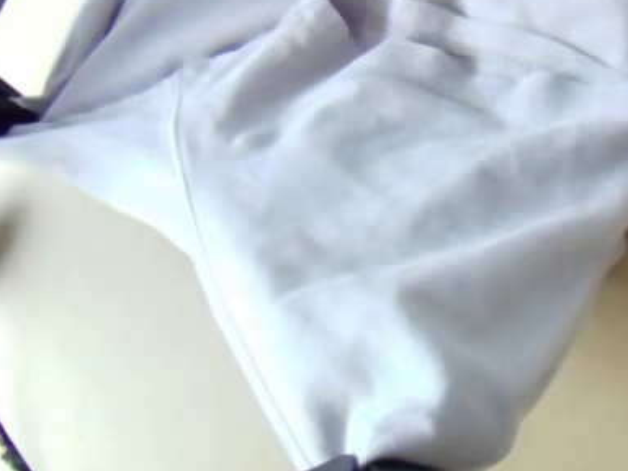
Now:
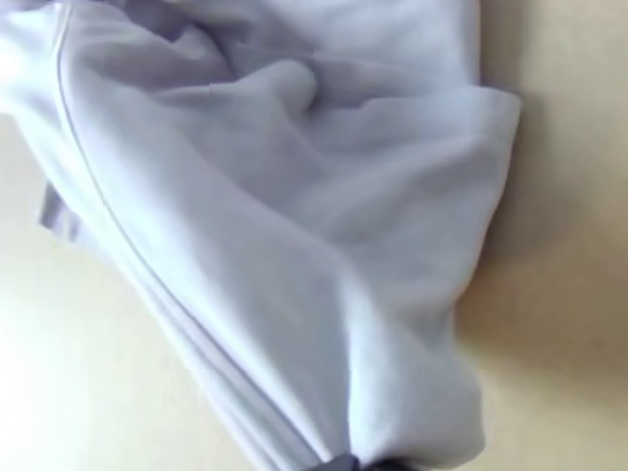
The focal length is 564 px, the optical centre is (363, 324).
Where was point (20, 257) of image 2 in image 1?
[125, 258]
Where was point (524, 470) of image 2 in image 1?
out of view
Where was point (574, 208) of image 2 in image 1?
out of view
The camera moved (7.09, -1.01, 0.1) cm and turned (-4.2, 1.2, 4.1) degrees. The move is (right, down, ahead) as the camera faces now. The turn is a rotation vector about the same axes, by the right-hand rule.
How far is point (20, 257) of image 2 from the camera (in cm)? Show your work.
In image 1: (125, 258)
Lens distortion: too large to triangulate
Depth by eye ≈ 33.3 cm
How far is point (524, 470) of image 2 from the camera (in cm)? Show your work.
In image 1: out of view, so can't triangulate
Depth by eye ≈ 19.5 cm
